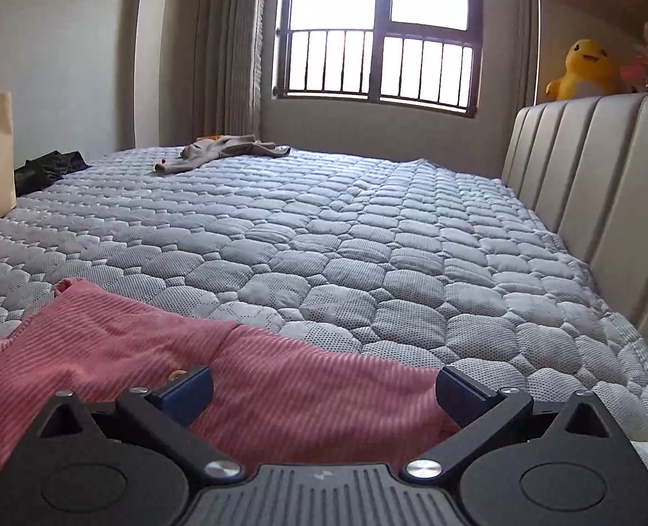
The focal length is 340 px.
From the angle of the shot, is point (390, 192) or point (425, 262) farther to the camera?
point (390, 192)

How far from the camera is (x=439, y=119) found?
191.2 centimetres

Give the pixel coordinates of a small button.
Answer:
[177,373]

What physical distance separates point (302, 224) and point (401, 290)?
0.760 feet

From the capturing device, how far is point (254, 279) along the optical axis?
1.180ft

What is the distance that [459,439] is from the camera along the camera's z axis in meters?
0.063

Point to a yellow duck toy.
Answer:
(587, 70)

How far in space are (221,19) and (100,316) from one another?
2.541 m

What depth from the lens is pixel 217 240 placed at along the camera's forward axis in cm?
45.3

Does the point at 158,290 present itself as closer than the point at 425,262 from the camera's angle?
Yes

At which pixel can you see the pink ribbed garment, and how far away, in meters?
(144, 345), 0.179 meters

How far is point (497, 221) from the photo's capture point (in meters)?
0.634

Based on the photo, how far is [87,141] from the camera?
1456 millimetres

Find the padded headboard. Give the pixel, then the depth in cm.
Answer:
[603, 179], 41.8 cm

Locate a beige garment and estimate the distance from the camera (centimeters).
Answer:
[223,152], 117.1 centimeters

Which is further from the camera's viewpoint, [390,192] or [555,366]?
[390,192]

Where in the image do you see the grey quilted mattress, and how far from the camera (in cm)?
[342,234], 49.5 cm

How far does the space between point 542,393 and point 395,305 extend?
0.162 meters

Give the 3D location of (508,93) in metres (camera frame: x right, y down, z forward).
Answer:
(1.116, -1.057, 1.681)

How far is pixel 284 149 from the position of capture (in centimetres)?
125.3

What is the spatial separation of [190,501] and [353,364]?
13.5cm

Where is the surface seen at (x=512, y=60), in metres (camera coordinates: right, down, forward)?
(1.135, -1.260, 1.582)

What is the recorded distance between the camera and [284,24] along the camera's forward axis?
1990 millimetres
